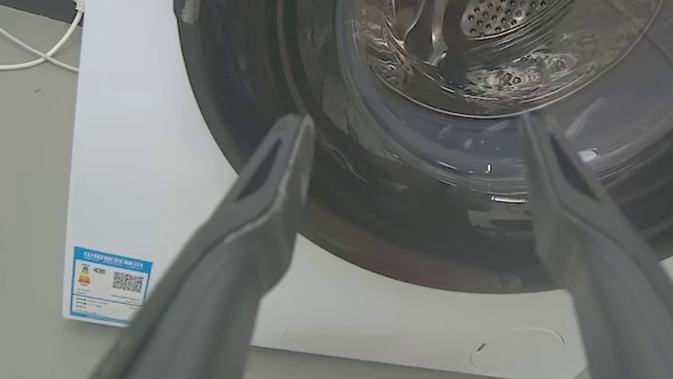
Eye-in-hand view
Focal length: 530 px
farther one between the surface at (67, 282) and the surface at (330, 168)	surface at (67, 282)
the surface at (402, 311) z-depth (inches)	23.2
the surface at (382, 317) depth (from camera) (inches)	23.6
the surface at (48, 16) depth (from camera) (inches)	40.7
